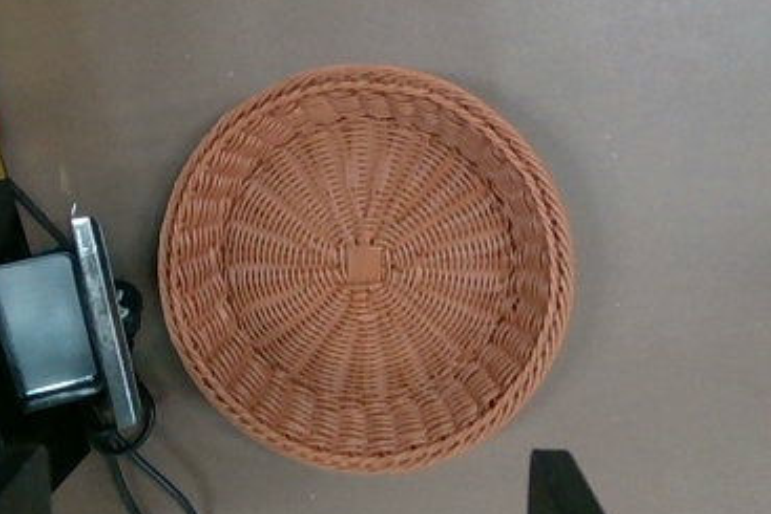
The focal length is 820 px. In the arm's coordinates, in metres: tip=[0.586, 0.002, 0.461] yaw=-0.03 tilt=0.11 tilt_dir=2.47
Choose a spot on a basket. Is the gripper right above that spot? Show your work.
Basket: at (366, 257)
Spot straight below the gripper: (390, 210)
Gap right in the image ≈ -0.018 m
Gap up in the image ≈ -0.035 m
Image right, in the arm's axes = (cos(yaw), sin(yaw)) = (cos(-0.03), sin(-0.03)) = (1.000, -0.030)
Image up, in the arm's axes = (-sin(yaw), cos(yaw)) = (0.030, 1.000)
Move = gap right · image right + gap up · image up = -0.018 · (1.000, -0.030) + (-0.035) · (0.030, 1.000) = (-0.019, -0.034) m
Goal = tip + move = (0.586, 0.002) + (-0.019, -0.034) = (0.567, -0.032) m
Distance to move = √((-0.019)² + (-0.034)²) = 0.039 m
Lined up (within 0.02 m)? 0.039 ≥ 0.02, so no
